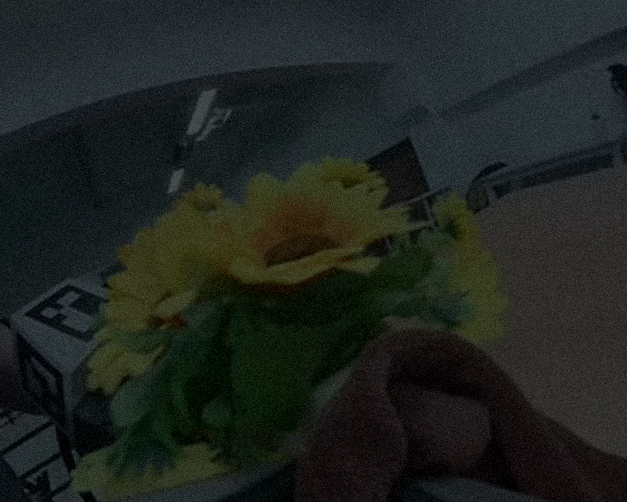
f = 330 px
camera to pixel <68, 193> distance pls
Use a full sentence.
Looking through the camera, pixel <68, 193> is about 498 cm away.
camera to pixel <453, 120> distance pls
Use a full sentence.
The depth of pixel <453, 120> is 311 cm.
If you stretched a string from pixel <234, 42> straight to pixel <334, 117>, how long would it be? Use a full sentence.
The direct distance between pixel <234, 42> and pixel <334, 117> works out to 225 cm.
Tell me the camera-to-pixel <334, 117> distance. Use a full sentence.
Pixel <334, 117> appears at a camera distance of 428 cm.
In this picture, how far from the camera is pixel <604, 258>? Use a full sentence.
Relative to the camera, pixel <604, 258> sits at a depth of 27 cm.
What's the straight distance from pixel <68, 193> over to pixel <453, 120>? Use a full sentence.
Taking depth into account, pixel <68, 193> and pixel <453, 120> are 592 cm apart.
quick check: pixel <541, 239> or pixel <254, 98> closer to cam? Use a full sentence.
Looking at pixel <541, 239> and pixel <254, 98>, the camera sits closer to pixel <541, 239>.
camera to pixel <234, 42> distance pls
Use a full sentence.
Pixel <234, 42> sits 220 cm from the camera.
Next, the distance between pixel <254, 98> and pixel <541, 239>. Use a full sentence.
The distance from pixel <254, 98> to pixel <541, 239> is 463 cm.
